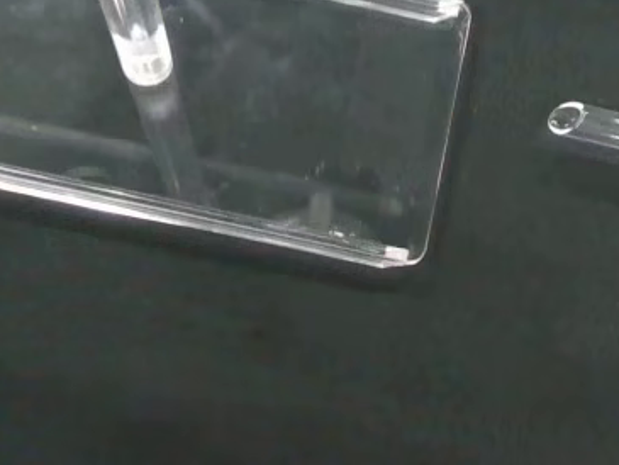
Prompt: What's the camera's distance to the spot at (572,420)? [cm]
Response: 30.6

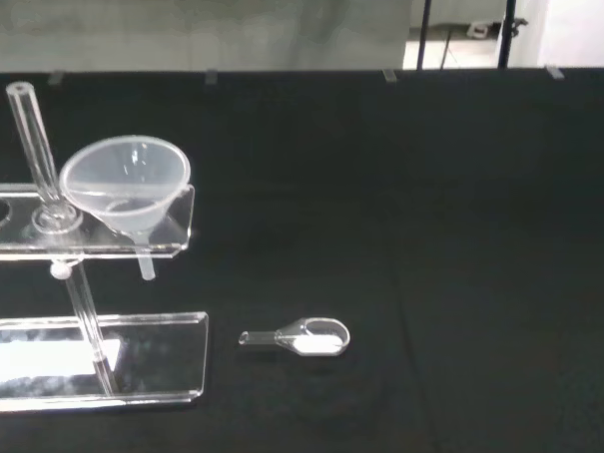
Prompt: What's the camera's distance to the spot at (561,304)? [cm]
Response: 64.6

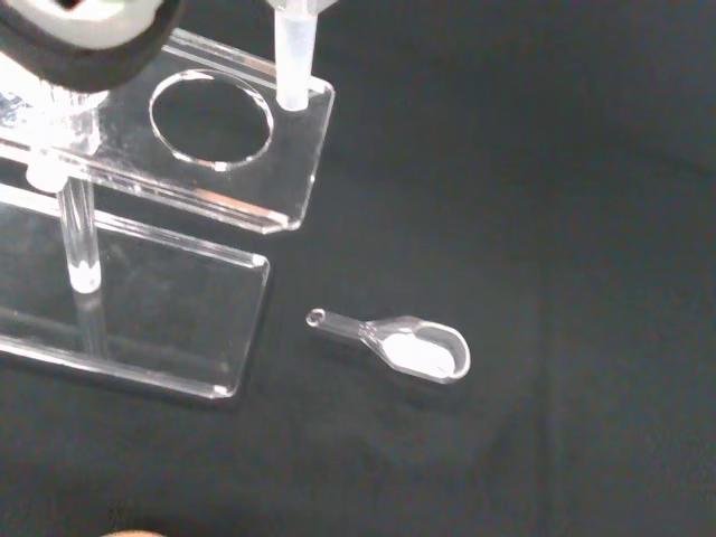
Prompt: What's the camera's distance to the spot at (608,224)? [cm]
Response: 54.1

